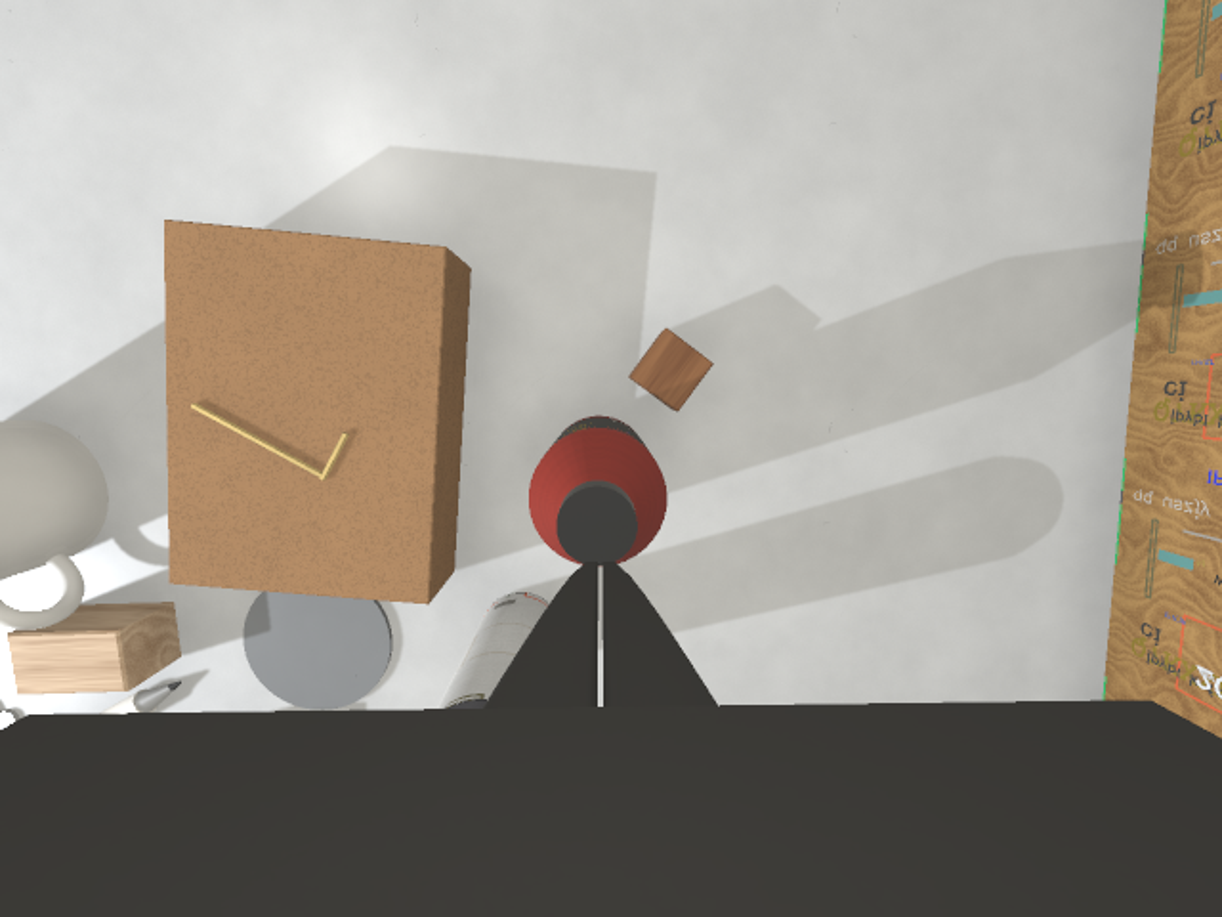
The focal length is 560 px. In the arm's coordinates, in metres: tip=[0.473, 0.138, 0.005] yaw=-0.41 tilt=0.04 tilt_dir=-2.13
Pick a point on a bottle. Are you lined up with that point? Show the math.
Bottle: at (598, 505)
Going straight down, the gripper lands at: (600, 523)
Error right in the image ≈ -0.001 m
Error up in the image ≈ 0.007 m
Image right, in the arm's axes = (cos(yaw), sin(yaw)) = (cos(-0.41), sin(-0.41)) = (0.917, -0.399)
Image up, in the arm's axes = (-sin(yaw), cos(yaw)) = (0.399, 0.917)
Move = error right × image right + error up × image up = -0.001 × (0.917, -0.399) + 0.007 × (0.399, 0.917) = (0.002, 0.007) m
New position = tip + move = (0.473, 0.138) + (0.002, 0.007) = (0.475, 0.145) m
Distance to move = √(0.002² + 0.007²) = 0.007 m
Lined up (within 0.02 m)? 0.007 < 0.02, so yes
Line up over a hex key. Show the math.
Hex key: at (275, 449)
Going straight down, the gripper lands at: (600, 523)
Error right in the image ≈ -0.171 m
Error up in the image ≈ 0.017 m
Image right, in the arm's axes = (cos(yaw), sin(yaw)) = (cos(-0.41), sin(-0.41)) = (0.917, -0.399)
Image up, in the arm's axes = (-sin(yaw), cos(yaw)) = (0.399, 0.917)
Move = error right × image right + error up × image up = -0.171 × (0.917, -0.399) + 0.017 × (0.399, 0.917) = (-0.150, 0.084) m
New position = tip + move = (0.473, 0.138) + (-0.150, 0.084) = (0.323, 0.222) m
Distance to move = √((-0.150)² + 0.084²) = 0.172 m
Already lined up (within 0.02 m)? 0.172 ≥ 0.02, so no
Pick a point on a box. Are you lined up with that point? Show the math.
Box: at (306, 383)
Going straight down, the gripper lands at: (600, 523)
Error right in the image ≈ -0.154 m
Error up in the image ≈ 0.052 m
Image right, in the arm's axes = (cos(yaw), sin(yaw)) = (cos(-0.41), sin(-0.41)) = (0.917, -0.399)
Image up, in the arm's axes = (-sin(yaw), cos(yaw)) = (0.399, 0.917)
Move = error right × image right + error up × image up = -0.154 × (0.917, -0.399) + 0.052 × (0.399, 0.917) = (-0.120, 0.109) m
New position = tip + move = (0.473, 0.138) + (-0.120, 0.109) = (0.353, 0.247) m
Distance to move = √((-0.120)² + 0.109²) = 0.162 m
Lined up (within 0.02 m)? 0.162 ≥ 0.02, so no
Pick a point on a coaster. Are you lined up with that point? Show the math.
Coaster: at (317, 648)
Going straight down, the gripper lands at: (600, 523)
Error right in the image ≈ -0.187 m
Error up in the image ≈ -0.121 m
Image right, in the arm's axes = (cos(yaw), sin(yaw)) = (cos(-0.41), sin(-0.41)) = (0.917, -0.399)
Image up, in the arm's axes = (-sin(yaw), cos(yaw)) = (0.399, 0.917)
Move = error right × image right + error up × image up = -0.187 × (0.917, -0.399) + (-0.121) × (0.399, 0.917) = (-0.220, -0.036) m
New position = tip + move = (0.473, 0.138) + (-0.220, -0.036) = (0.253, 0.102) m
Distance to move = √((-0.220)² + (-0.036)²) = 0.223 m
Lined up (within 0.02 m)? 0.223 ≥ 0.02, so no
